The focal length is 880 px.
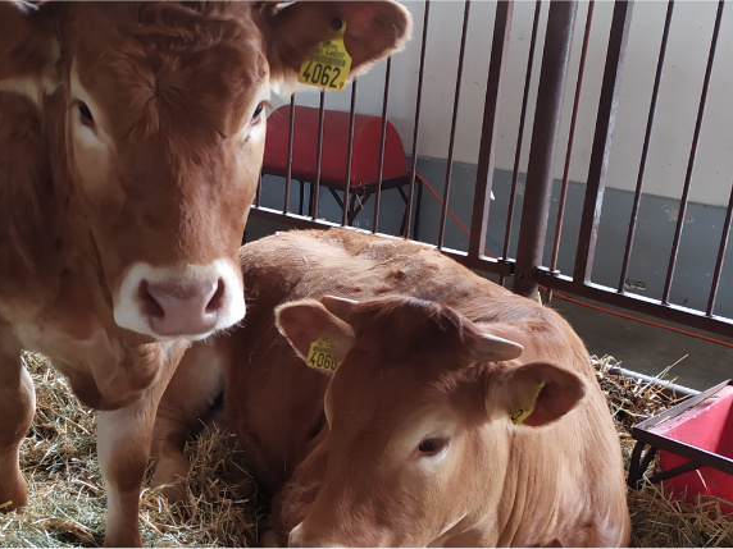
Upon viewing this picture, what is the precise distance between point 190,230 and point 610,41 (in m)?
2.50

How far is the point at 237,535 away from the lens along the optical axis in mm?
2600

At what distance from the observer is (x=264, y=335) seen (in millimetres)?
2943

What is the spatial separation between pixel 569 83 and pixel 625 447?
13.6 ft

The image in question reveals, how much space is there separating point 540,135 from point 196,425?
1.77m

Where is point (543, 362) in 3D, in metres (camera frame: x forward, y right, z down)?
(1.76, 0.34, 0.17)

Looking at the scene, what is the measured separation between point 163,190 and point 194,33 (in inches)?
10.4

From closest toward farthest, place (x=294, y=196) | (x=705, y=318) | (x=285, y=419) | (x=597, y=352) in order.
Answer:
(x=285, y=419) → (x=705, y=318) → (x=597, y=352) → (x=294, y=196)

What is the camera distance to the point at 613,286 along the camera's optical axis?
6.95 m

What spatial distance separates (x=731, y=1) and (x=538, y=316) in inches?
172

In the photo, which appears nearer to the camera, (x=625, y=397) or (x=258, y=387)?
(x=258, y=387)

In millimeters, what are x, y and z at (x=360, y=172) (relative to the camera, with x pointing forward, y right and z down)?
(6587, -54, -763)

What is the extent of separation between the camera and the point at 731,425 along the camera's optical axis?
3255 mm

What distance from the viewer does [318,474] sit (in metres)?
2.37

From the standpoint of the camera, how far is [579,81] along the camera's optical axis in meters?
3.59

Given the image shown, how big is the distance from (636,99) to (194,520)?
506cm

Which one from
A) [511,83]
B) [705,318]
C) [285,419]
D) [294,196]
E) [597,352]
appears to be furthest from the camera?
[294,196]

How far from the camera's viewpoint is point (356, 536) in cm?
178

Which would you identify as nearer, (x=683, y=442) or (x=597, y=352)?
(x=683, y=442)

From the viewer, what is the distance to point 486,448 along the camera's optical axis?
1.97m

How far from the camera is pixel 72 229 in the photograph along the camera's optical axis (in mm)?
1743

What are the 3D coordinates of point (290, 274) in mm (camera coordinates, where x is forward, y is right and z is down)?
(3014, -265, 0)

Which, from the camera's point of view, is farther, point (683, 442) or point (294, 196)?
point (294, 196)
